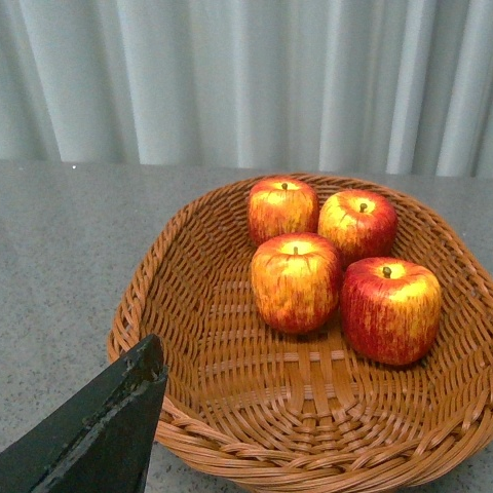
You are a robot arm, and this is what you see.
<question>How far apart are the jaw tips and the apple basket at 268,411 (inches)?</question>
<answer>6.2 inches</answer>
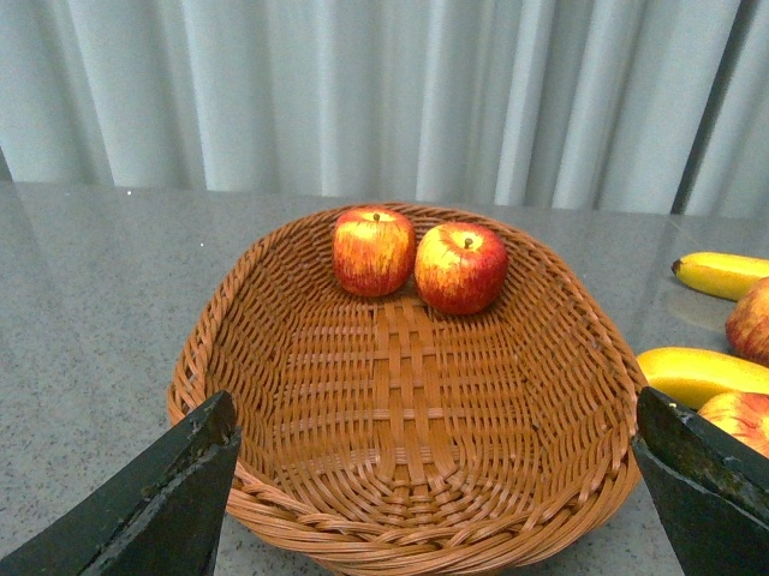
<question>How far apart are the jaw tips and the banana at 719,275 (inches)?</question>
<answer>17.7 inches</answer>
